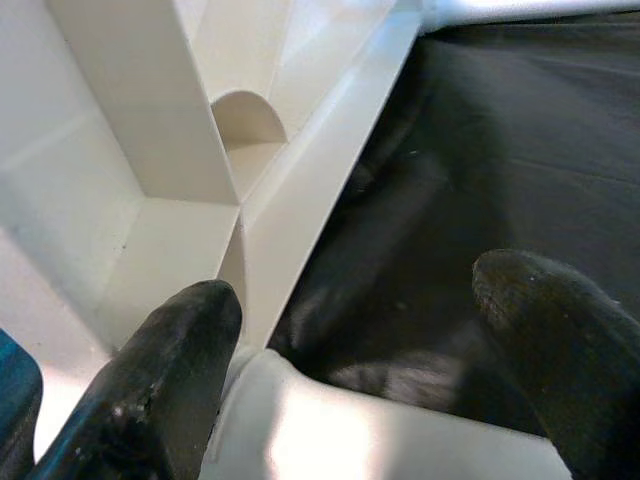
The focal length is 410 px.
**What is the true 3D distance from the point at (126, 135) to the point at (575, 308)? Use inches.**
Estimated: 4.5 inches.

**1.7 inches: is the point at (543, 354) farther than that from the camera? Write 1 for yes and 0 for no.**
1

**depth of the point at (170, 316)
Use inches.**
It's about 2.9 inches away.

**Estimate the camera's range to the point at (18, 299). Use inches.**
3.1 inches from the camera.

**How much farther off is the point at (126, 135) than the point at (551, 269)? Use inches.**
My estimate is 1.2 inches.

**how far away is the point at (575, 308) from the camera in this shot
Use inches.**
That's 2.8 inches.

